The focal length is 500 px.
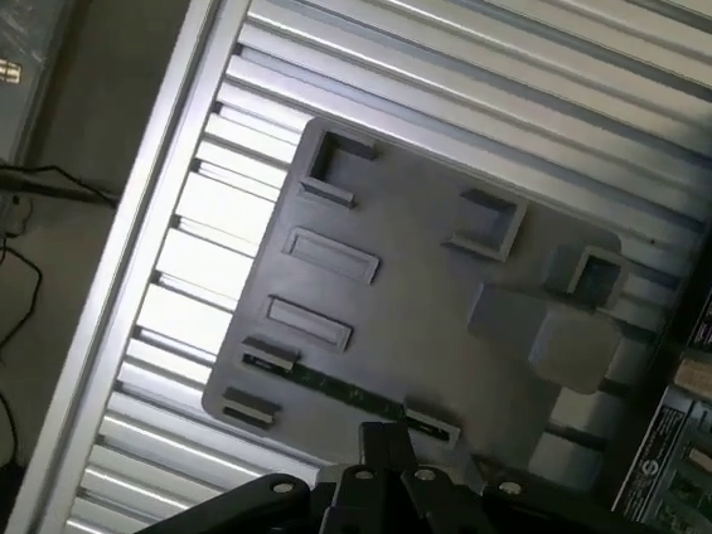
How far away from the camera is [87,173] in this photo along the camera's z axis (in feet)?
3.686

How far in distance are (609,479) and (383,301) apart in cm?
18.4

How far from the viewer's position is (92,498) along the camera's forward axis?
1.096ft

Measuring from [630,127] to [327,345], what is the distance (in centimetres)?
24.1

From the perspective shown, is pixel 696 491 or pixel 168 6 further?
pixel 168 6

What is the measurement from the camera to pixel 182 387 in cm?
33.0

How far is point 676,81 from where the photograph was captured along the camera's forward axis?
0.324m

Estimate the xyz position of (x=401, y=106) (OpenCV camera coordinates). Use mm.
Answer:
(29, -104, 326)

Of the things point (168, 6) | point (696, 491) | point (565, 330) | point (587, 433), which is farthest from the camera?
point (168, 6)

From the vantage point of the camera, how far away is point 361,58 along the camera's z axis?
1.070 feet

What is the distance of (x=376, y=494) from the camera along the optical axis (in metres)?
0.097

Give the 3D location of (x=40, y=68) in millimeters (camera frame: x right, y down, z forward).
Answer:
(-642, -405, 1002)

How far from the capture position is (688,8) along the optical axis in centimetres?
32.3

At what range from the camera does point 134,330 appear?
0.331 m

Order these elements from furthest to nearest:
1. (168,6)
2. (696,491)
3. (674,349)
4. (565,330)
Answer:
(168,6), (674,349), (696,491), (565,330)

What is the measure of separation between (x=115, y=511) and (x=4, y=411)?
113.2 cm

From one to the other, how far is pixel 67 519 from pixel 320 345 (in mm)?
220

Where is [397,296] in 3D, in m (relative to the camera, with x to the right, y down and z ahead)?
(0.027, 0.019, 0.319)

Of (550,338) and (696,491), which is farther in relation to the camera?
(696,491)

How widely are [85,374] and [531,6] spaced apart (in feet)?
1.262

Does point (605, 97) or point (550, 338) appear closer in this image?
point (550, 338)

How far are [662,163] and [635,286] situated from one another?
82 mm

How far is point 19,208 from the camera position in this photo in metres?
1.153
